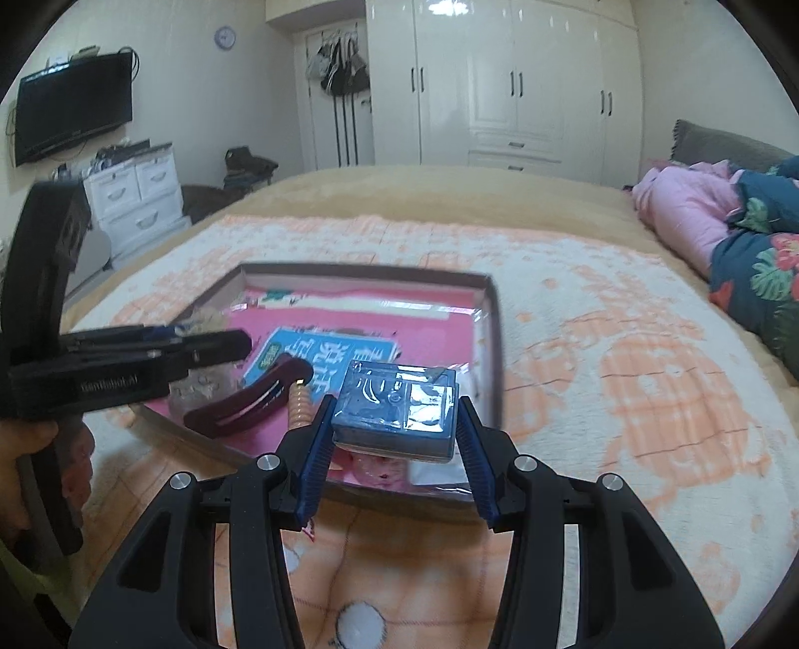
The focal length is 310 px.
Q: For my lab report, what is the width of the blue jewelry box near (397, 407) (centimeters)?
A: 4.2 cm.
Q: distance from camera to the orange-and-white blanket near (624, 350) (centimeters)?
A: 23.9 cm.
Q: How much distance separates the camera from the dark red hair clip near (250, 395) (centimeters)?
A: 19.3 cm.
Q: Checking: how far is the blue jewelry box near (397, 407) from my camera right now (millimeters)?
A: 103 mm.
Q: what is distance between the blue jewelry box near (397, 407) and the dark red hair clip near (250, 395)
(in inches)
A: 5.4 in.
